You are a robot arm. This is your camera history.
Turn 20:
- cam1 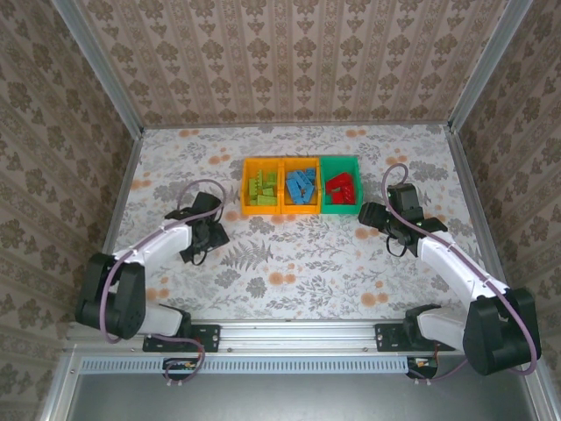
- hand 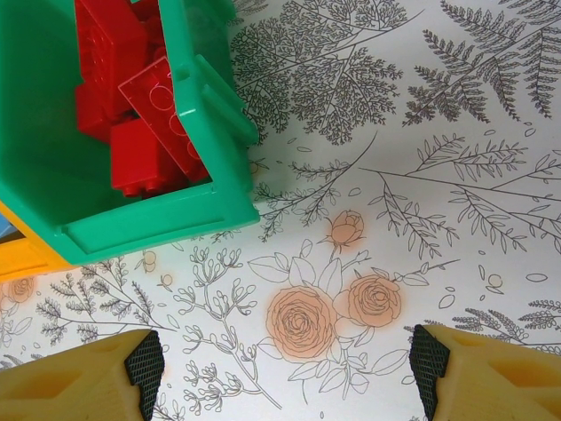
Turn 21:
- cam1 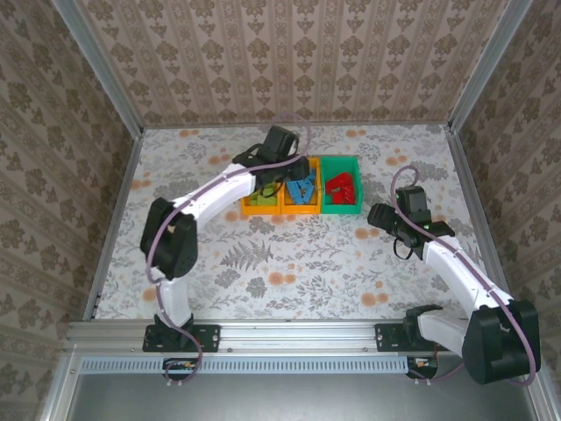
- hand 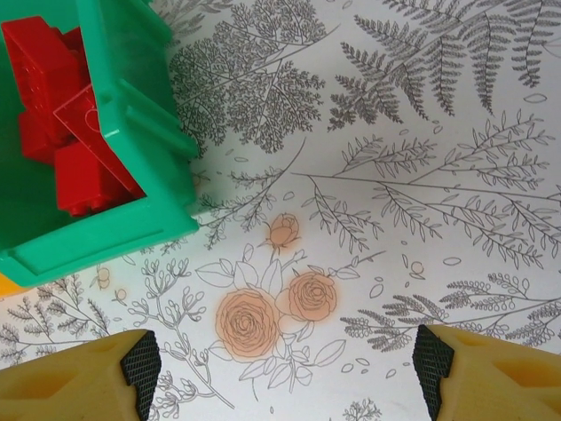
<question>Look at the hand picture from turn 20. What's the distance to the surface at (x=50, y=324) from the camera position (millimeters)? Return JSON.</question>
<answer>{"estimate_mm": 247}</answer>
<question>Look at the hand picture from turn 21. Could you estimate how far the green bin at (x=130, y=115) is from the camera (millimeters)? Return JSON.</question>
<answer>{"estimate_mm": 152}</answer>
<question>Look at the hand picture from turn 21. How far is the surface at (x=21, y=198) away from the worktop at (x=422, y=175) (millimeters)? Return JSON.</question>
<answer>{"estimate_mm": 236}</answer>
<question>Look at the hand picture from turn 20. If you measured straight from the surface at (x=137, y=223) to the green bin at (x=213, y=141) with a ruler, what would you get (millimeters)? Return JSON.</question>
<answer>{"estimate_mm": 69}</answer>
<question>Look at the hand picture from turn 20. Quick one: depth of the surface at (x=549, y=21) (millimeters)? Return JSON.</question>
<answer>{"estimate_mm": 168}</answer>
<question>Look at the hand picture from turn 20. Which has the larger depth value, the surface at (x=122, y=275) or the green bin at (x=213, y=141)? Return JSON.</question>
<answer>{"estimate": "surface at (x=122, y=275)"}</answer>
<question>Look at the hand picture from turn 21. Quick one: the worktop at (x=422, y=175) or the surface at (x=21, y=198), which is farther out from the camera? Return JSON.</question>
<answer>{"estimate": "surface at (x=21, y=198)"}</answer>
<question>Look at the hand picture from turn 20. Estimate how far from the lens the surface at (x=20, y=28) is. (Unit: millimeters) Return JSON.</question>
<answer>{"estimate_mm": 199}</answer>
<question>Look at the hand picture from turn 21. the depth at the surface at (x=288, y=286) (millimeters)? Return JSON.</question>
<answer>{"estimate_mm": 193}</answer>
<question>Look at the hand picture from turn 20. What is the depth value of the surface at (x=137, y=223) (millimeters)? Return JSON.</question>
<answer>{"estimate_mm": 180}</answer>
